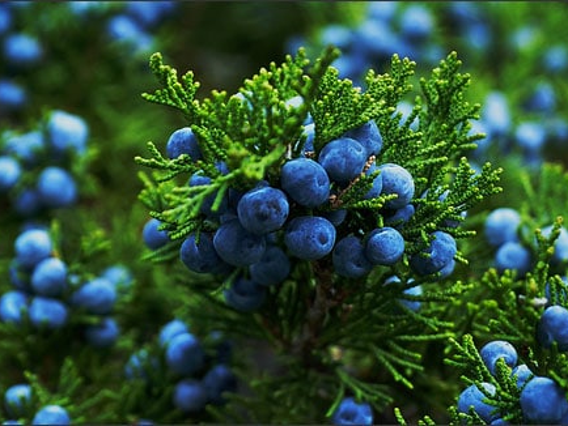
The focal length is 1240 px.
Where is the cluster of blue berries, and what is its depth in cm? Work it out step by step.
Position in the image: (302, 217)
Edge pixels: (143, 233), (446, 233)
Apparent size = 446 − 143 = 303 px
Actual size ≈ 4.7 cm
Depth = focal length × actual size / apparent size = 1240 × 4.7 / 303 = 19.2 cm
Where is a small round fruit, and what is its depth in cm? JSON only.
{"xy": [309, 237], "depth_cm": 18.9}
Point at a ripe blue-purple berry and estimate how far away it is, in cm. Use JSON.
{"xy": [263, 211], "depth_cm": 18.5}
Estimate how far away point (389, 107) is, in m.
0.198
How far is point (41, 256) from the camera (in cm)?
24.9
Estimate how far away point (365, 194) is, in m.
0.192
